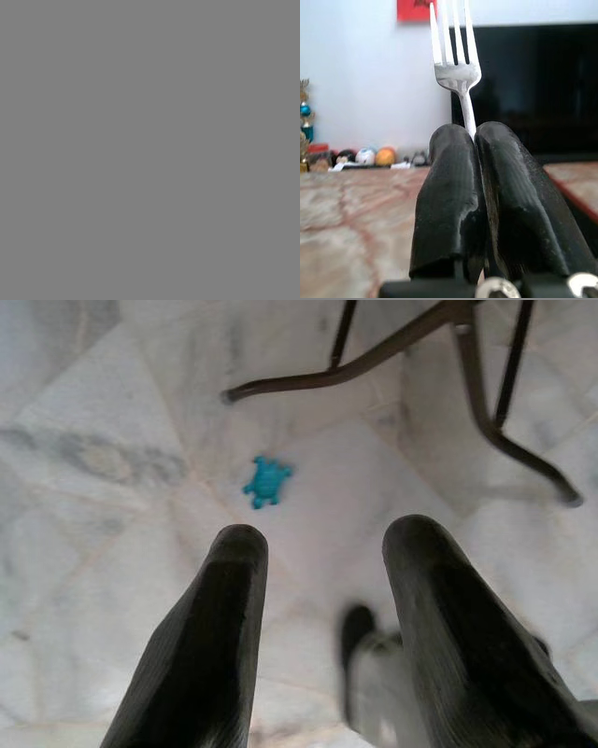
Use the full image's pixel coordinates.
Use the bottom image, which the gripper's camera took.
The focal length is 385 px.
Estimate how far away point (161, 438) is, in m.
0.693
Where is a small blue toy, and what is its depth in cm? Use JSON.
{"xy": [268, 480], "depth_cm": 67.2}
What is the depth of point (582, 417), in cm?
68.0
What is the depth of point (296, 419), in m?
0.688
